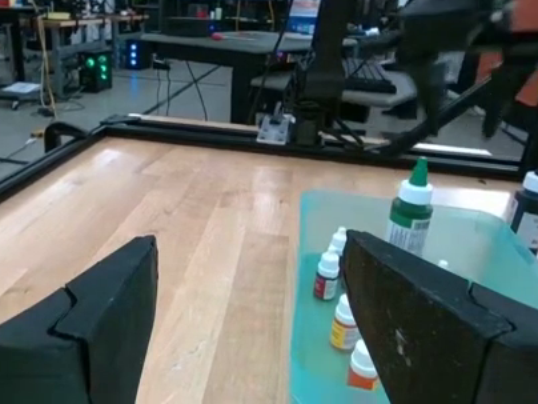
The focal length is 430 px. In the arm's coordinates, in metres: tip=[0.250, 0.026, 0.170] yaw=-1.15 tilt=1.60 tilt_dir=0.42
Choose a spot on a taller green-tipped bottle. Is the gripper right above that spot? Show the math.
Taller green-tipped bottle: at (412, 207)
Where the gripper would land: below the picture
Gap right in the picture ≈ 0.174 m
Gap up in the picture ≈ 0.249 m
Picture right, in the arm's axes = (cos(yaw), sin(yaw)) = (cos(-1.15), sin(-1.15)) = (0.408, -0.913)
Picture up, in the arm's axes = (-sin(yaw), cos(yaw)) = (0.913, 0.408)
Move = gap right × picture right + gap up × picture up = 0.174 × (0.408, -0.913) + 0.249 × (0.913, 0.408) = (0.298, -0.057) m
New position = tip + move = (0.250, 0.026) + (0.298, -0.057) = (0.548, -0.031) m
Distance to move = √(0.298² + (-0.057)²) = 0.303 m
Lined up (within 0.02 m)? 0.303 ≥ 0.02, so no
